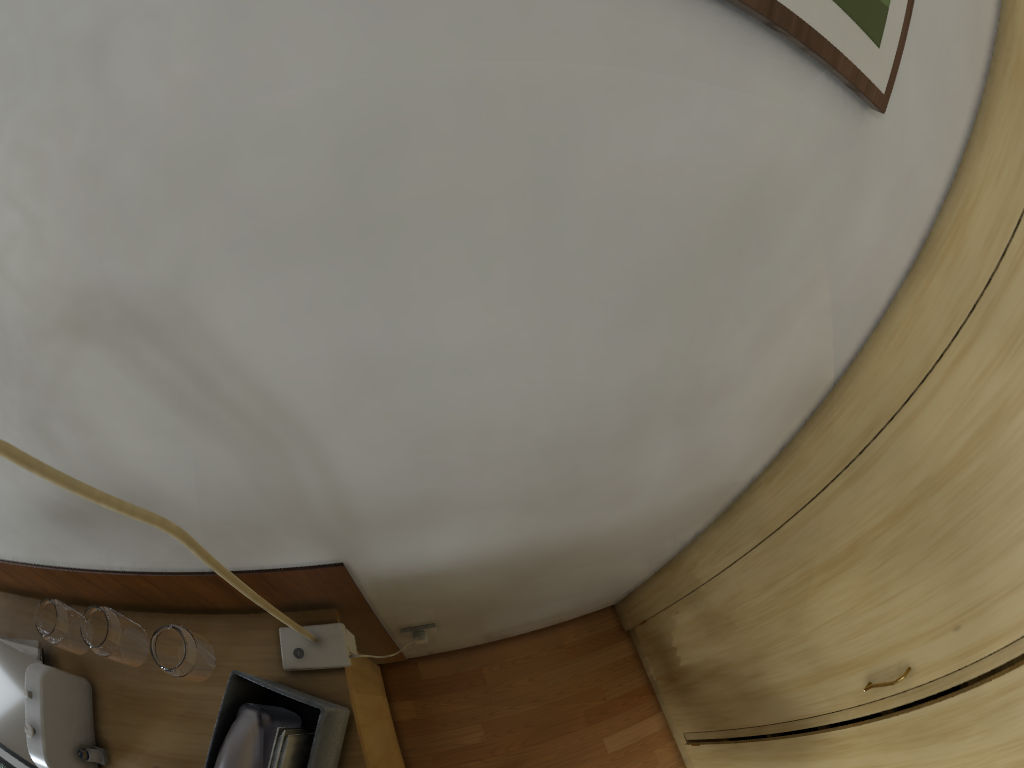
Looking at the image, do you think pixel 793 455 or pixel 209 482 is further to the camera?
pixel 793 455

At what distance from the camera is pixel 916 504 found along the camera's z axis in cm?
40.0

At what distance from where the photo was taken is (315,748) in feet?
0.955

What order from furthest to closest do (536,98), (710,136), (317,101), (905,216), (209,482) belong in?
1. (905,216)
2. (209,482)
3. (710,136)
4. (536,98)
5. (317,101)

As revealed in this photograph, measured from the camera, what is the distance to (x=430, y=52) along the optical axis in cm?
13.8

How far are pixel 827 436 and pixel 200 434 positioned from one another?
0.871 meters

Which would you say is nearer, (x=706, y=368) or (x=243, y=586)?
(x=243, y=586)

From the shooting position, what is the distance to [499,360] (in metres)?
0.289

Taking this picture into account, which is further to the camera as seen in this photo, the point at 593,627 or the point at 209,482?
the point at 593,627

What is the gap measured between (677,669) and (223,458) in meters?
1.347

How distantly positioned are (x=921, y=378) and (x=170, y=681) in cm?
125.6

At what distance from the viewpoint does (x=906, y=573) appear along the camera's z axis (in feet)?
1.307

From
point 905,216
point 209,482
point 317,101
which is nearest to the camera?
point 317,101

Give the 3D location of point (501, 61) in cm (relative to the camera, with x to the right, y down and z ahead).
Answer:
(-0.5, -15.0, 14.9)

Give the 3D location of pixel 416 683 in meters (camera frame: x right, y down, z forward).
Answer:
(-0.318, 0.999, 1.089)

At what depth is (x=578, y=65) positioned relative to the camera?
15.8 cm

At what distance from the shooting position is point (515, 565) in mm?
633

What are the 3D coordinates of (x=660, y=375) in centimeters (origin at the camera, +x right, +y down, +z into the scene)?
(13.8, -0.8, 36.4)

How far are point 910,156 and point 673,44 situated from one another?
0.359m

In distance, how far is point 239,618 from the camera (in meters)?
0.484

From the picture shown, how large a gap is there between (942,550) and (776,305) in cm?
52.2

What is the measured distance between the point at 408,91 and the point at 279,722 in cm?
62.2

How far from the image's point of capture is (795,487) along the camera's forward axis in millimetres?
653
